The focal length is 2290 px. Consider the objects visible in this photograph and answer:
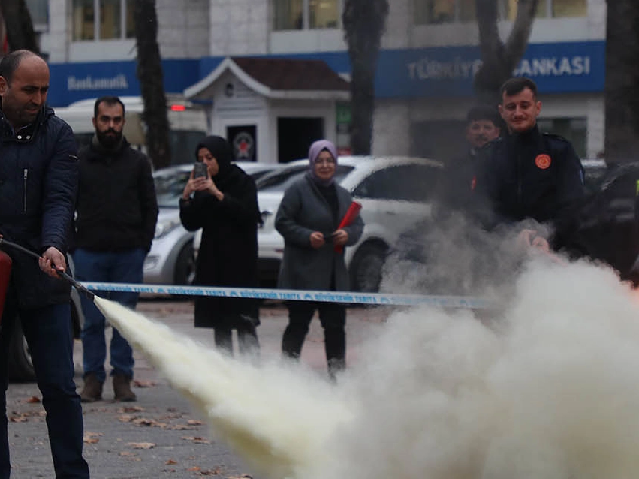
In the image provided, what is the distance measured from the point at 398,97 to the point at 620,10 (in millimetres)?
16182

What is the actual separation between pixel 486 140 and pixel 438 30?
183 cm

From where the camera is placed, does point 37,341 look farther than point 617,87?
No

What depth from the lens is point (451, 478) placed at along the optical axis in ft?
27.5

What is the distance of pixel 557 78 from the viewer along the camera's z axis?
37.1 m

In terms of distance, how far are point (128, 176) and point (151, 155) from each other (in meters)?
30.0

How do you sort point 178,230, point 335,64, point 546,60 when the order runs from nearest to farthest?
point 335,64
point 178,230
point 546,60

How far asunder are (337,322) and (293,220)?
84 centimetres

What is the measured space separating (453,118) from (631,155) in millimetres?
14754

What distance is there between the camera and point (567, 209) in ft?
34.9

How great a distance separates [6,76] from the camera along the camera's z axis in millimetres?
10230

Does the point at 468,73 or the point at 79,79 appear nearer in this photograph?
the point at 468,73

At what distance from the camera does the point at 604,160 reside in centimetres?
2109

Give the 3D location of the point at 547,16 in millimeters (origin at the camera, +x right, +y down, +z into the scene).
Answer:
(867, -852, 8723)

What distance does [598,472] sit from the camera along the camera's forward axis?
8071 millimetres

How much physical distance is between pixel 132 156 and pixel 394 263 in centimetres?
697

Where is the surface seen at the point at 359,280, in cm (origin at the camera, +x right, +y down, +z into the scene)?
(39, 40, 2223)

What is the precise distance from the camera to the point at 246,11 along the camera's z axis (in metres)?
51.0

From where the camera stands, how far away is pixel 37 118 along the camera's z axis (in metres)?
10.4

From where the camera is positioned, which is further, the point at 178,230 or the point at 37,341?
the point at 178,230

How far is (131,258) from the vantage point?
1640 centimetres

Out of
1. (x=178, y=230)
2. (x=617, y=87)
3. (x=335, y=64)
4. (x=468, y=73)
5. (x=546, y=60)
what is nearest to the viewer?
(x=468, y=73)

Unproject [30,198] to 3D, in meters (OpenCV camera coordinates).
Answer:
(-1.29, -0.18, 10.29)
